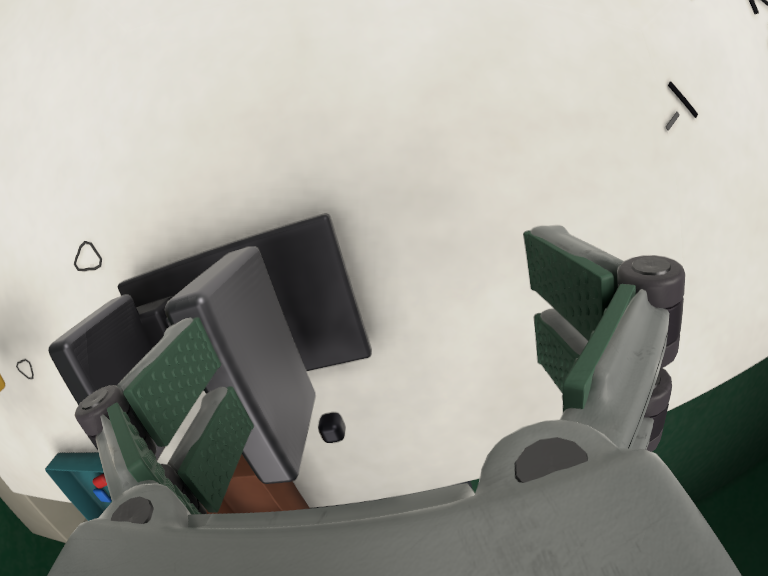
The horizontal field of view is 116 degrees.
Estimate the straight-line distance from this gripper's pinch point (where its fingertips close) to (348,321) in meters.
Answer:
0.188

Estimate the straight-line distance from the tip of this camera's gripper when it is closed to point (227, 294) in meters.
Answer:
0.099

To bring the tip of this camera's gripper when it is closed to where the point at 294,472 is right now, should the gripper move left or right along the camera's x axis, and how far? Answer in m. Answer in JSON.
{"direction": "left", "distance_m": 0.050}

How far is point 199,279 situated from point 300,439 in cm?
11.9

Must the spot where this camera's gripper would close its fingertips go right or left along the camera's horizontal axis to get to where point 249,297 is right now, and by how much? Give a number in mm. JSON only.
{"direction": "left", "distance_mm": 75}

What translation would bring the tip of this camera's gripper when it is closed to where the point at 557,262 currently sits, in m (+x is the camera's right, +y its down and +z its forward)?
(0.050, -0.025, -0.034)

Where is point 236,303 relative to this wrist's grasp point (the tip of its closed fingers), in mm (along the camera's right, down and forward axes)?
(-76, -10, 67)

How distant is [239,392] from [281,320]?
82mm

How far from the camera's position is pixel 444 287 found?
0.335 metres

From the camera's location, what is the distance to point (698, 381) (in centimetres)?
39.0

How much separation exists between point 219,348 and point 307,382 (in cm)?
11.4

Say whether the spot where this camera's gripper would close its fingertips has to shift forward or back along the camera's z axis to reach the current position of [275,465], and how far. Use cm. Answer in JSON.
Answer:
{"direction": "forward", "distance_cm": 7.2}

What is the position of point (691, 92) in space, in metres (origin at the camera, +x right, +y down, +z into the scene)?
(0.315, -0.200, 0.263)

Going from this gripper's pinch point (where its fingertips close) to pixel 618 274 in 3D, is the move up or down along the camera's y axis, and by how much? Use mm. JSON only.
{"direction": "up", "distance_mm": 21}

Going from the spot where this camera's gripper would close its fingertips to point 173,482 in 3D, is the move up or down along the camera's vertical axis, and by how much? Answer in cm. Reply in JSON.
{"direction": "down", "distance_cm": 3.8}

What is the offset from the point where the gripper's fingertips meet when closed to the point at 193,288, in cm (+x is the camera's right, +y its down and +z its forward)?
(-9.1, -1.8, 4.7)

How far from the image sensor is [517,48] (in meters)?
0.260

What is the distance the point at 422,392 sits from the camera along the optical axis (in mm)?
375

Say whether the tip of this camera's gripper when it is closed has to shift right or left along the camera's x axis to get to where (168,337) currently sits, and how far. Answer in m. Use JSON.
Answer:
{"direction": "left", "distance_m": 0.065}

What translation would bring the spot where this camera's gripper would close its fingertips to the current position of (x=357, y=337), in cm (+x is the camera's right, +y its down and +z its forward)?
(-1.8, 2.3, 19.2)
